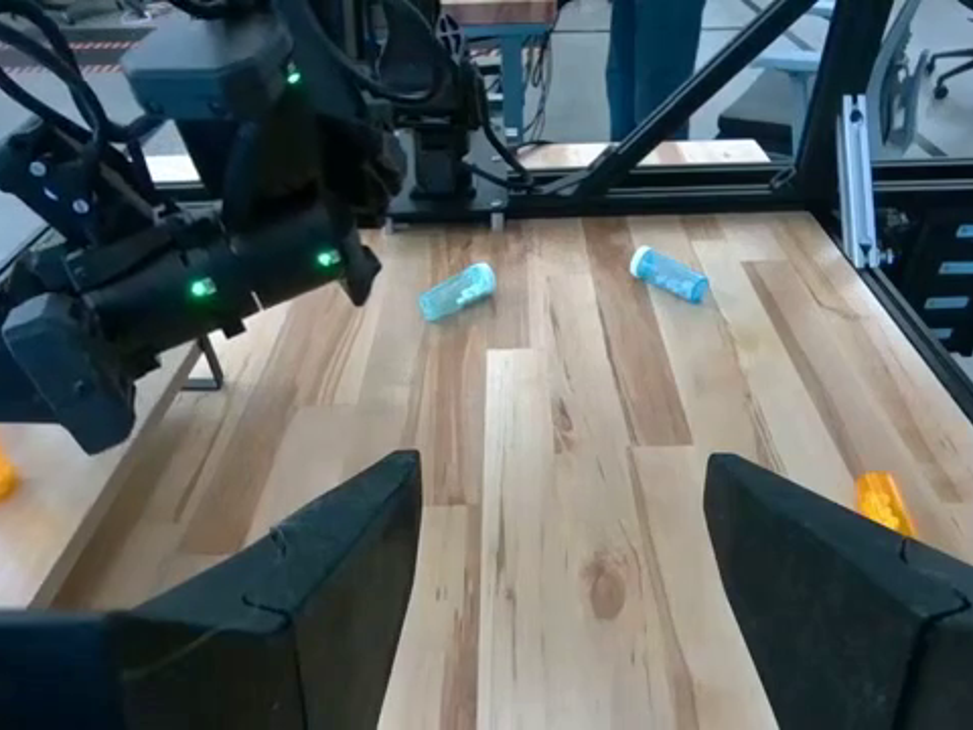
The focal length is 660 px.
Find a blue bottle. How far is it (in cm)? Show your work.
Location: (469, 284)
Opposite edges: (421, 310), (493, 273)
Size in the image = sqrt((493 - 421)^2 + (310 - 273)^2) = 81 px
Actual size: about 6.4 cm
Distance from the camera = focal length * actual size / size in the image = 660 * 6.4 / 81 = 52.1 cm
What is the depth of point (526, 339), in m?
0.497
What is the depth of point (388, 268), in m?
0.582
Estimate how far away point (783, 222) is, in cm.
62.8
